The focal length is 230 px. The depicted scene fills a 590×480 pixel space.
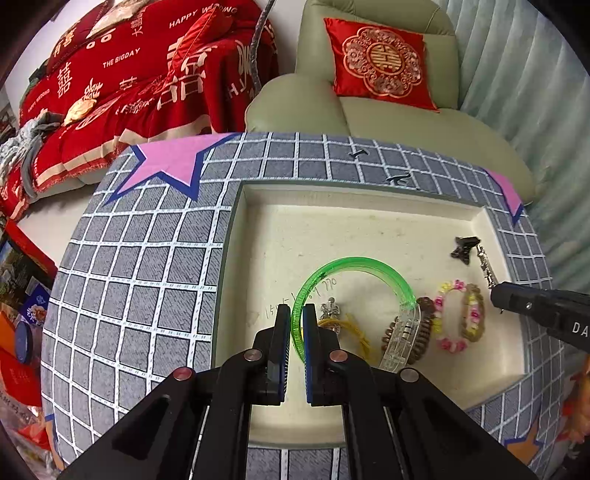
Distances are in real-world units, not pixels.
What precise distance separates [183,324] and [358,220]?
7.57 inches

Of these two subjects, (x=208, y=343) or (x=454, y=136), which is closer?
(x=208, y=343)

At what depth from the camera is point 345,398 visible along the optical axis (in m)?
0.062

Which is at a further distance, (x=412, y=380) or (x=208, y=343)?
(x=208, y=343)

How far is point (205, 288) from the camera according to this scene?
186 millimetres

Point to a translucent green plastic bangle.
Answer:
[354, 265]

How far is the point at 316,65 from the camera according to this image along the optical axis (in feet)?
2.218

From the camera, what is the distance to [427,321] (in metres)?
0.164

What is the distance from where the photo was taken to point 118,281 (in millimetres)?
180

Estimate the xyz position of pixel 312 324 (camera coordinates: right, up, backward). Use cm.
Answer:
(0.7, -3.3, -10.1)

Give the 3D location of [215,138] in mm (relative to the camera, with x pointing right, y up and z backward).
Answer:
(-123, 170, -293)

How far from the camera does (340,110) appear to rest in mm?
549

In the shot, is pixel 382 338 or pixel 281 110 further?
pixel 281 110

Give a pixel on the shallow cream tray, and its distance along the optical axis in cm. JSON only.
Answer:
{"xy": [235, 236], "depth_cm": 18.8}

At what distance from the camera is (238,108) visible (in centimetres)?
56.7

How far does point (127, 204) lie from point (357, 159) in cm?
30.8

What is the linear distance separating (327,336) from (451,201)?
22.1 centimetres

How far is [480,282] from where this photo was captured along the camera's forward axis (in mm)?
196

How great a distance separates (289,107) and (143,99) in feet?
2.013
